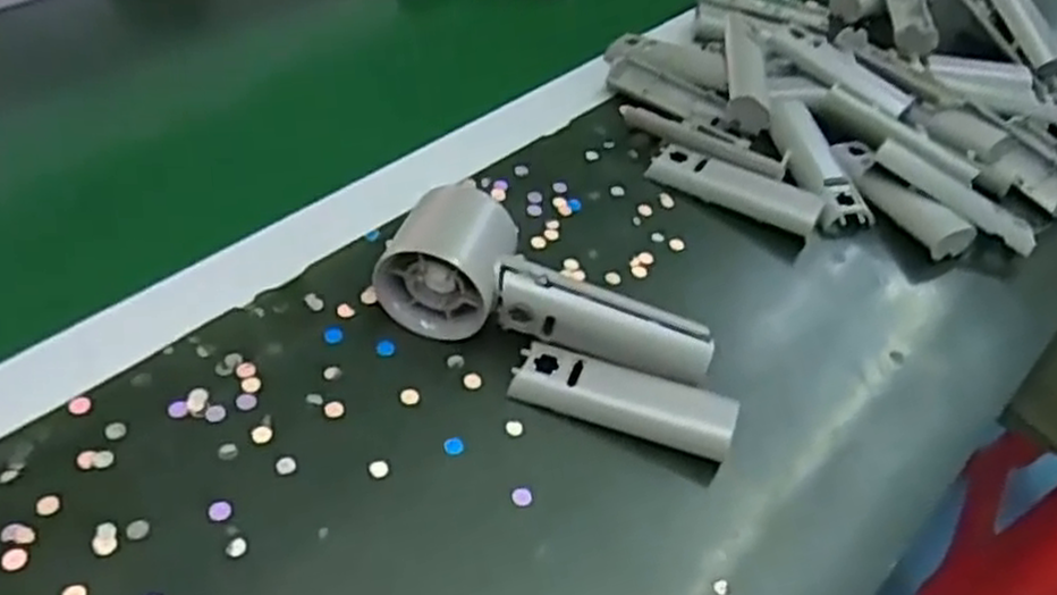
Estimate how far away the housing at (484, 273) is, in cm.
41.9
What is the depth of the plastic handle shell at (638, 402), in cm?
39.9
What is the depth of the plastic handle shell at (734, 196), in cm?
51.8
